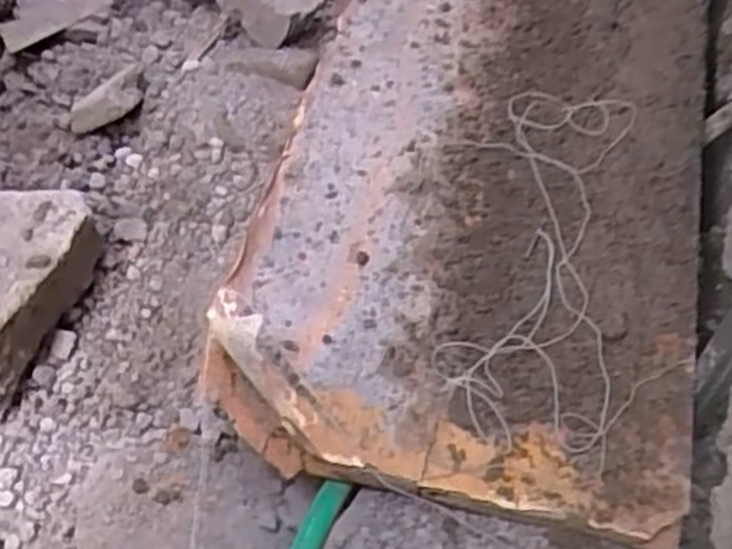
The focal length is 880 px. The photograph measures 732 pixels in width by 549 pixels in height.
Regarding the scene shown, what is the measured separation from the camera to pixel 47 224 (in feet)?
2.576

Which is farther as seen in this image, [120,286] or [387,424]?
[120,286]

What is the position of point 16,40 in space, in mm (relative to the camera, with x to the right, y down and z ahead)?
(-392, -263, 999)

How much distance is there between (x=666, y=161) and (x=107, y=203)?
0.544 metres

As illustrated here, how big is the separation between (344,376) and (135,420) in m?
0.207

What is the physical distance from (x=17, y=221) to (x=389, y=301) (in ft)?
1.122

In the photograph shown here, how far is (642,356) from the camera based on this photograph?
0.683m

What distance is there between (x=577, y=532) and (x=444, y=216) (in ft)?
0.970

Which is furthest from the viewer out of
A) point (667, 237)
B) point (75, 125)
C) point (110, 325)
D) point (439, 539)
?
point (75, 125)

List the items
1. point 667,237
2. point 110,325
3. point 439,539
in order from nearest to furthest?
point 439,539, point 667,237, point 110,325

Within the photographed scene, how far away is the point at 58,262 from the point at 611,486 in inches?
19.42

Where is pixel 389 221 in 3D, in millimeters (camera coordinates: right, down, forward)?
(20, -46, 768)

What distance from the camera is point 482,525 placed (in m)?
0.635

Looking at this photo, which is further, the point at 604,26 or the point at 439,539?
the point at 604,26

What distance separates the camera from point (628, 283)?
2.361 feet

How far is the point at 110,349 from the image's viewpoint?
818 millimetres

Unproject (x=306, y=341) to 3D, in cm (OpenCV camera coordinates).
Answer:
(-4.8, 5.3, 70.3)

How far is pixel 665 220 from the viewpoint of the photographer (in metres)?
0.757

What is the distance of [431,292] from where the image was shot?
0.728 m

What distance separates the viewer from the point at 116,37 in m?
1.035

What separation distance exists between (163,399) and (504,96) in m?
0.429

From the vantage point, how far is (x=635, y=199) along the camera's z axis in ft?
2.524
